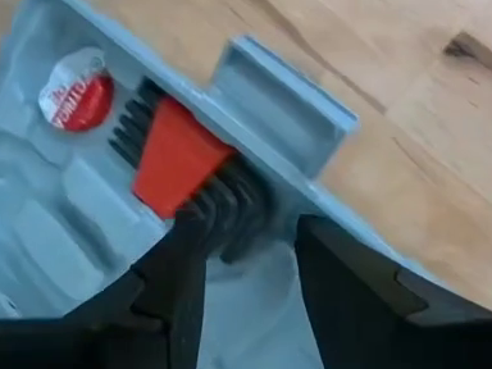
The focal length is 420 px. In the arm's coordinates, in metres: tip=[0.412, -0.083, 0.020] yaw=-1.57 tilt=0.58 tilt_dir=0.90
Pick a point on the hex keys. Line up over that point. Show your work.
Hex keys: at (228, 206)
Going straight down, the gripper lands at: (285, 223)
Gap right in the picture ≈ -0.015 m
Gap up in the picture ≈ 0.006 m
Picture right, in the arm's axes = (cos(yaw), sin(yaw)) = (cos(-1.57), sin(-1.57)) = (0.001, -1.000)
Picture up, in the arm's axes = (-sin(yaw), cos(yaw)) = (1.000, 0.001)
Move = gap right × picture right + gap up × picture up = -0.015 × (0.001, -1.000) + 0.006 × (1.000, 0.001) = (0.006, 0.015) m
New position = tip + move = (0.412, -0.083) + (0.006, 0.015) = (0.418, -0.068) m
Distance to move = √(0.006² + 0.015²) = 0.016 m
Lined up already (within 0.02 m)? 0.016 < 0.02, so yes
